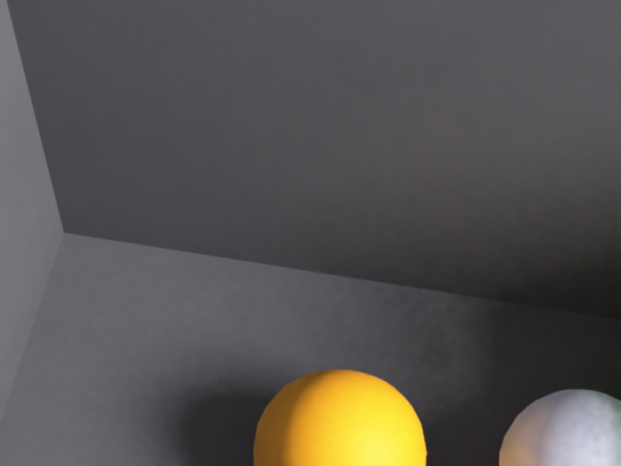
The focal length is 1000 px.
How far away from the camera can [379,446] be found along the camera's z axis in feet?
1.235

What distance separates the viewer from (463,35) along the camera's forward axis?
1.149 feet

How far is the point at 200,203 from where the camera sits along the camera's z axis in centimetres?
45.9

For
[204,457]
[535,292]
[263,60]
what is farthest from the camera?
[535,292]

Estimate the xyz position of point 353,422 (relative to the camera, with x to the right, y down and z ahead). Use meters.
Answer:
(0.016, 0.071, 0.378)

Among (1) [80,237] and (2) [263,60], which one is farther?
(1) [80,237]

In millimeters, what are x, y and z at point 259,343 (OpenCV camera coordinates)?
(-24, 52, 470)

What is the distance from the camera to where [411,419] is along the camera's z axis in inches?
15.50

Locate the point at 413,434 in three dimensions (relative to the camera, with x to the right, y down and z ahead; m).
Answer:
(0.040, 0.078, 0.390)

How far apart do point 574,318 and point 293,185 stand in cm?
16.0

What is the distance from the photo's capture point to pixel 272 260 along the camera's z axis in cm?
49.1

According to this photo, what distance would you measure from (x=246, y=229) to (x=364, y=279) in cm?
6.6

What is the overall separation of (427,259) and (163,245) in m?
0.130

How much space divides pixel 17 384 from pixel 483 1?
266 millimetres

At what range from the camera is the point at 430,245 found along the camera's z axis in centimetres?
46.1

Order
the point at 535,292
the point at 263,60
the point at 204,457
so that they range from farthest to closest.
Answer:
the point at 535,292
the point at 204,457
the point at 263,60

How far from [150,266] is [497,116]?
194 mm

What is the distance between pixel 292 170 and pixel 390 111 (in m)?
0.060

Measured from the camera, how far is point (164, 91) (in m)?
0.397

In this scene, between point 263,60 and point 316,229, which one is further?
point 316,229

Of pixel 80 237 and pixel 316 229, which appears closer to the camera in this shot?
pixel 316 229

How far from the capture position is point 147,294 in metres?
0.481

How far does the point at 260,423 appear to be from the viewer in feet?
1.318
